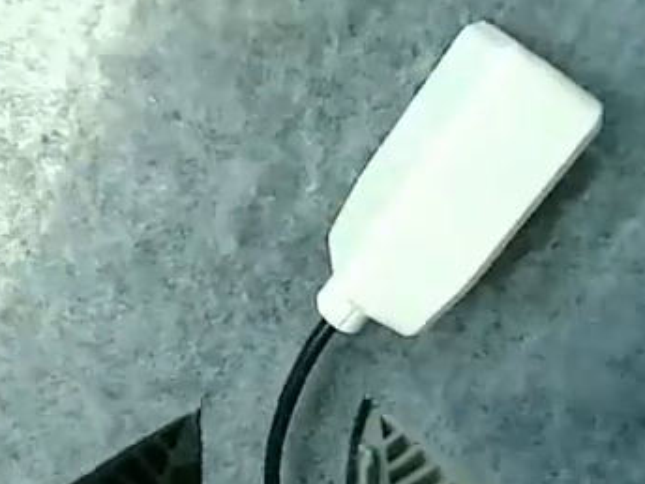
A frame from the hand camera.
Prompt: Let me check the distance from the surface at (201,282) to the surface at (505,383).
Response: 6.7 cm

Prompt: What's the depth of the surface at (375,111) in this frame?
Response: 16.3 cm

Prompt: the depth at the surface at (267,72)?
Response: 16.0 cm

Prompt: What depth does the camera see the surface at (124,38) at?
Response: 15.8 cm

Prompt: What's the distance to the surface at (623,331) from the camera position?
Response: 17.7 cm

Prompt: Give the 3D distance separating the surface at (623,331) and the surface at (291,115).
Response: 8.0 cm

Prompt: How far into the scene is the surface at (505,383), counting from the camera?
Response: 18.0 cm

